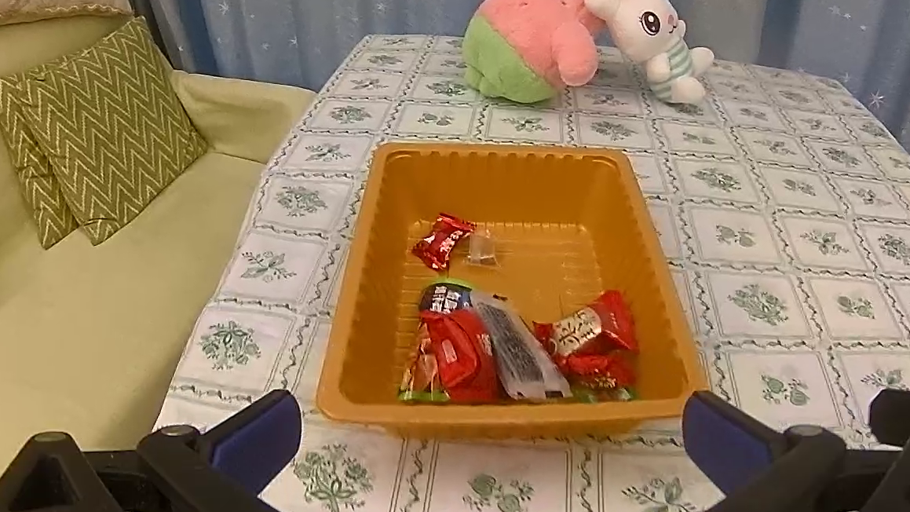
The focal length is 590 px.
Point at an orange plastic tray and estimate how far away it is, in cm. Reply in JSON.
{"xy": [563, 212], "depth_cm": 50.9}
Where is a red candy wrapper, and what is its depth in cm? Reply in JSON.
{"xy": [450, 229], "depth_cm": 48.0}
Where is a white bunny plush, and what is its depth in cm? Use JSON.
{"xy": [646, 27], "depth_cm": 64.0}
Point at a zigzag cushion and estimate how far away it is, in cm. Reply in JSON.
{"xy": [109, 123], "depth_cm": 98.1}
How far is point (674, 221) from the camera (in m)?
0.526
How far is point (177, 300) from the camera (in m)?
0.885
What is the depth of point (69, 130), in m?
0.907
